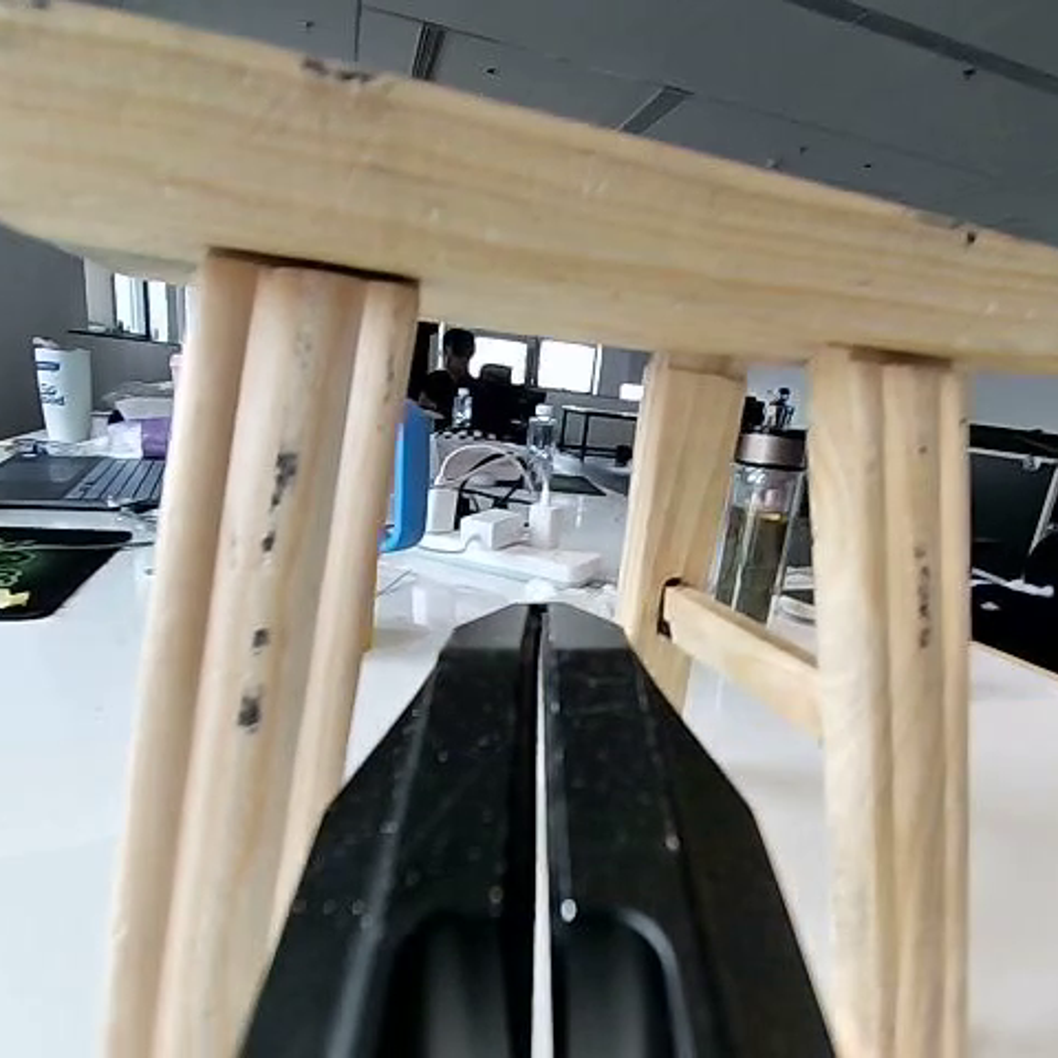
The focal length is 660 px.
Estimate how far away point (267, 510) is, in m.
0.110
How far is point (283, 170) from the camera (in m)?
0.092
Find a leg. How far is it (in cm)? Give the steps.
Location: (686, 430)
Edges: (627, 522), (716, 537)
Apparent size = √((716 - 627)² + (537 - 522)²) = 90 px
Real size ≈ 3.7 cm
Depth = focal length · real size / apparent size = 660 · 3.7 / 90 = 27.1 cm
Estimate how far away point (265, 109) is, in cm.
8.9
